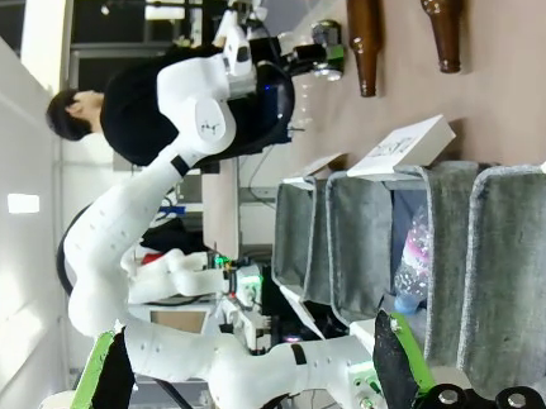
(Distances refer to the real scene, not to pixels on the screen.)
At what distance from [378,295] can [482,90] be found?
0.329m

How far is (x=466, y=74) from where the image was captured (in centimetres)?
48.6

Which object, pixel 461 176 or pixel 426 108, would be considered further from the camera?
pixel 426 108

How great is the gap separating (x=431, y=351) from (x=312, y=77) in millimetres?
714

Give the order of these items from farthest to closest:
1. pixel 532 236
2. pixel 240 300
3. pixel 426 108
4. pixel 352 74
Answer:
1. pixel 240 300
2. pixel 352 74
3. pixel 426 108
4. pixel 532 236

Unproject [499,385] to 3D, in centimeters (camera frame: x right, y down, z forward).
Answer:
(21.5, 16.3, 37.2)

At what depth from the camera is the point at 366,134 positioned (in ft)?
2.470

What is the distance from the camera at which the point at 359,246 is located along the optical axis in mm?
670

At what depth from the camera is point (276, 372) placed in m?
0.919

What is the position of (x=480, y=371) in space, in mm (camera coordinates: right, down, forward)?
(189, 145, 367)

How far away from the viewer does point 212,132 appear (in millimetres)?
754

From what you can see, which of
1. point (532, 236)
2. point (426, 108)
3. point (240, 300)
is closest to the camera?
point (532, 236)

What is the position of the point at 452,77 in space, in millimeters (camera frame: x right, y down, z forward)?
(216, -152, 512)

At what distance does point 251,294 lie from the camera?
1975mm

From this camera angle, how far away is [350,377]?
36.41 inches

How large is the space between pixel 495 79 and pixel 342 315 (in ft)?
1.244

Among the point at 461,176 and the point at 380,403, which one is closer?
the point at 461,176

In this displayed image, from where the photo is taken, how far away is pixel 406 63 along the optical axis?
615mm

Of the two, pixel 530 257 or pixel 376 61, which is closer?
pixel 530 257

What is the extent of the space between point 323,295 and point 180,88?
41.7 centimetres

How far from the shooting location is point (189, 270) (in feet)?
6.756

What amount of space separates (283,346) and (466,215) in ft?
2.189

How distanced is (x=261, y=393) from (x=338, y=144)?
1.718 feet
